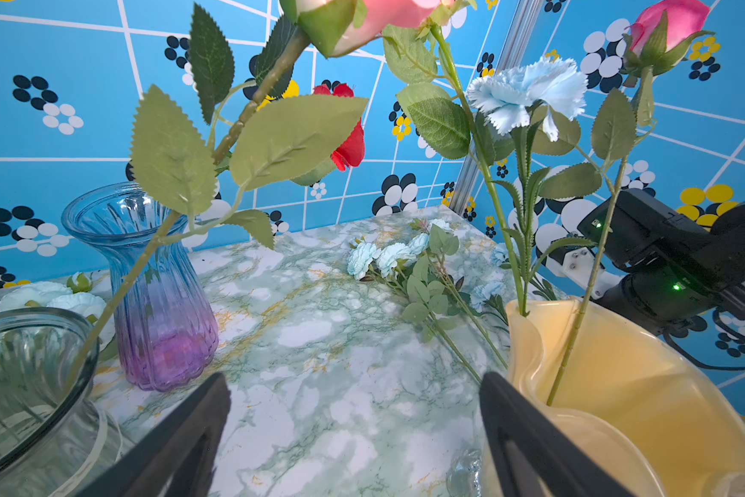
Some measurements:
Query: To aim at the pale blue ruffled carnation @ (550,81), where should the TCP go, across and up or down? Answer in a sentence.
Result: The sideways and vertical offset from the gripper's axis to the pale blue ruffled carnation @ (550,81) is 0.122 metres right and 0.082 metres up.
Query: how far is the hand from the pink rosebud @ (686,10) at the finger tips
Answer in a sentence.
Result: Distance from the claw tips to the pink rosebud @ (686,10) is estimated at 0.399 metres.
Query: The green stem @ (297,44) closer than 0.21 metres to the fingertips?
Result: Yes.
Query: How far ahead of the fingertips is the pale blue ruffled carnation @ (550,81), measured along the gripper's pointing direction? Answer in a sentence.
Result: The forward offset of the pale blue ruffled carnation @ (550,81) from the gripper's fingertips along the gripper's pointing direction is 0.129 metres.
